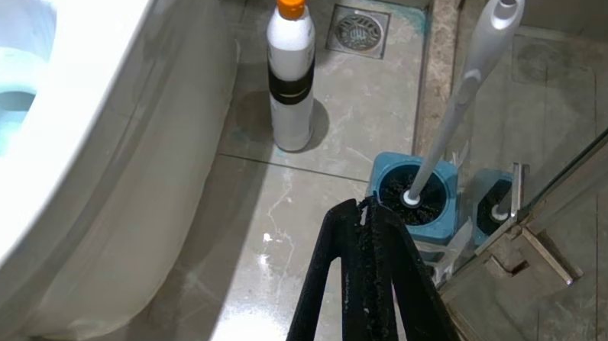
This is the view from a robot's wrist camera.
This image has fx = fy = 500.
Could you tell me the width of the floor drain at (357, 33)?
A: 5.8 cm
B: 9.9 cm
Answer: B
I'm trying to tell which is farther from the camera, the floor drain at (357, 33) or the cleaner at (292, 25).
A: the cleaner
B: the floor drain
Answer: B
